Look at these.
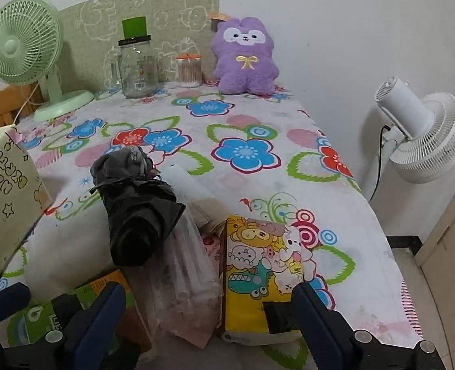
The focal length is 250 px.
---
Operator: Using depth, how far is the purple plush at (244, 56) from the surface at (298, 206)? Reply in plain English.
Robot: I get 0.382 metres.
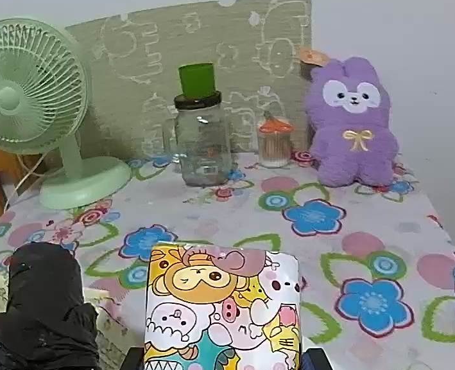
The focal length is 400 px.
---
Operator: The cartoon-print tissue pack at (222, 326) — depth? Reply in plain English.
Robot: About 0.110 metres.
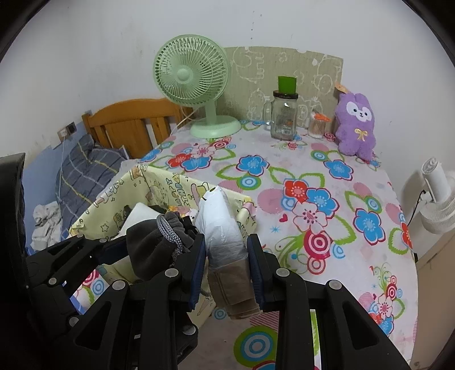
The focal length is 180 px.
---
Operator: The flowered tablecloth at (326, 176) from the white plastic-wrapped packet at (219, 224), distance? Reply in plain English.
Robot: Around 0.334 metres.
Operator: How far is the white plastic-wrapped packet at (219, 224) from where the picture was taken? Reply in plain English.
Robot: It's 0.114 metres away.
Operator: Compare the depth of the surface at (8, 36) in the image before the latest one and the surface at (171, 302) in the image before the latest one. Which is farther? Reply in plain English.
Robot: That's the surface at (8, 36) in the image before the latest one.
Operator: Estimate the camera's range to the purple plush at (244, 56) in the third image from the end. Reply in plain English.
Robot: 0.470 metres, roughly.
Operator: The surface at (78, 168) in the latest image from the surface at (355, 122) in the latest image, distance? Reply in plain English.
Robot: Roughly 1.329 metres.
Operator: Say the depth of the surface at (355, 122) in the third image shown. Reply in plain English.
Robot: Estimated at 0.364 metres.
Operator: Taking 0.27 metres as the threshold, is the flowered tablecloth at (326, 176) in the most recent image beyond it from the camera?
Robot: yes
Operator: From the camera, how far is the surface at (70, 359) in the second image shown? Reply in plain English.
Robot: Looks like 0.131 metres.
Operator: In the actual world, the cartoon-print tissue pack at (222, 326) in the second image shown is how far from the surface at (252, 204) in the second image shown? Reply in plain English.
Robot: Looks like 0.452 metres.
